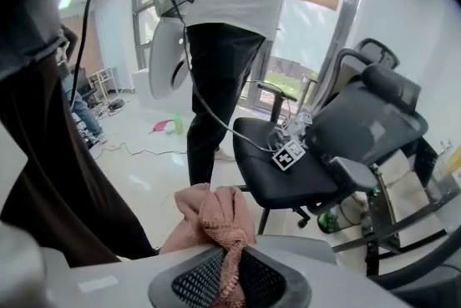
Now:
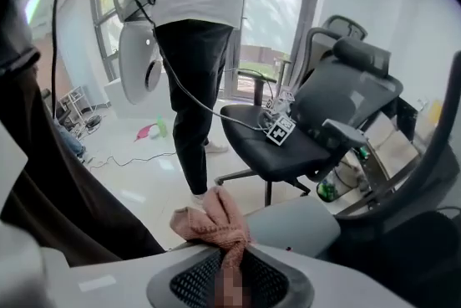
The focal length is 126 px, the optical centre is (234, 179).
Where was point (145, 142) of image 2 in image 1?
[160, 136]
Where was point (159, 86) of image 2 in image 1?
[184, 86]
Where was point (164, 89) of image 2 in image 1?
[188, 89]
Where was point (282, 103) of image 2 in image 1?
[298, 124]
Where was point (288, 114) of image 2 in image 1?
[301, 137]
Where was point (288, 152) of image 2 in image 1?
[291, 180]
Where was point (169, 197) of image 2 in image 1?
[170, 196]
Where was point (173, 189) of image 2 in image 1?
[175, 188]
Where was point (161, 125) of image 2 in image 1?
[178, 122]
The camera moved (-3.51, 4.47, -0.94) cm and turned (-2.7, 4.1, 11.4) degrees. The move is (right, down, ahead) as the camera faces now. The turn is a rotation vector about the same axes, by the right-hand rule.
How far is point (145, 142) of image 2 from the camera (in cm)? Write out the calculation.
Same point in image 1: (160, 136)
Lens distortion: too large to triangulate
Depth by eye ≈ 110.7 cm
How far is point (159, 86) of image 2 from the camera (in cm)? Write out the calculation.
Same point in image 1: (184, 86)
Lens distortion: too large to triangulate
Depth by eye ≈ 104.8 cm
